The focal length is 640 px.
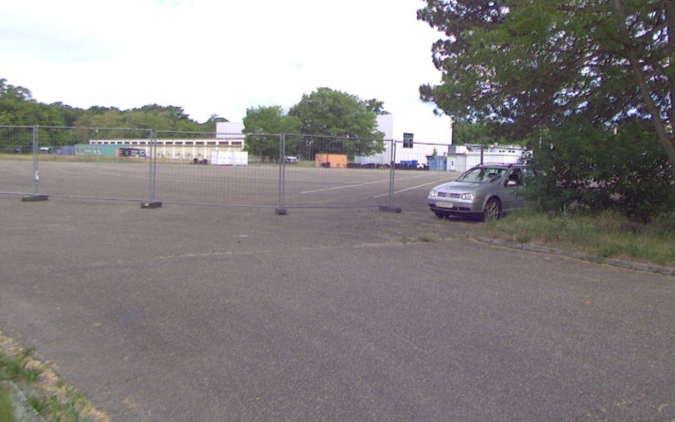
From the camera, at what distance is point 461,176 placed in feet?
57.2

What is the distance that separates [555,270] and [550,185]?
5461mm

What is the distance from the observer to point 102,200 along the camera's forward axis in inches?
706

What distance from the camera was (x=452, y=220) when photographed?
51.6 ft

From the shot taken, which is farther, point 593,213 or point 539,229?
point 593,213

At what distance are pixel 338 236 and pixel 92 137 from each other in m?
8.47

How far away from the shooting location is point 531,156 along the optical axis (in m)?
14.0

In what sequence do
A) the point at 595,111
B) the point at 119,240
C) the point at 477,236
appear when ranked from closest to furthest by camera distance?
the point at 119,240 → the point at 477,236 → the point at 595,111

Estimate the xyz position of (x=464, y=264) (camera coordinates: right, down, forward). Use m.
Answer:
(1.84, 0.73, 9.29)

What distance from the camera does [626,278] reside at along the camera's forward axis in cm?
880

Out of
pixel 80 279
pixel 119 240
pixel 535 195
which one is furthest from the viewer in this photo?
pixel 535 195

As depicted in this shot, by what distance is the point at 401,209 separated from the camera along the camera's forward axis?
59.7 feet

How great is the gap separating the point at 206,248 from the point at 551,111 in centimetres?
1417

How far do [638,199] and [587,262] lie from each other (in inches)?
196

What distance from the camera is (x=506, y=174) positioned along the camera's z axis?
16.4 metres

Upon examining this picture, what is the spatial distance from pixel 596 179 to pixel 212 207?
9.54m

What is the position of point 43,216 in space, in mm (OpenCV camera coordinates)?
(-6227, 101, 13717)

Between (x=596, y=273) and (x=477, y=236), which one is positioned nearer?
(x=596, y=273)

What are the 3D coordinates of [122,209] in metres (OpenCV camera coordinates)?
(-5.22, -0.05, 15.66)

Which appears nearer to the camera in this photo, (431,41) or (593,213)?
(593,213)

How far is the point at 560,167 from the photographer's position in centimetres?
1421

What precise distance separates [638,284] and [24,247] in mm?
8595

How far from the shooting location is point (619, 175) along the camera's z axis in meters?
14.0
